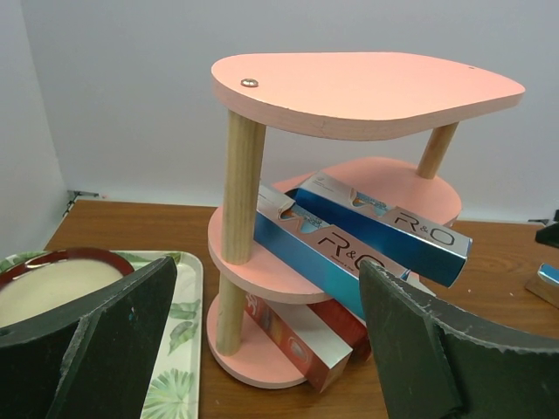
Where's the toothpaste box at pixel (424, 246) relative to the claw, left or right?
right

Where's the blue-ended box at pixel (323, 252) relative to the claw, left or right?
right

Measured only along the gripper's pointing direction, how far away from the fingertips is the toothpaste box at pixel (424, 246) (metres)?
0.116

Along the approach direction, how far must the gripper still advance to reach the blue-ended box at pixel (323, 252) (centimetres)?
9.3

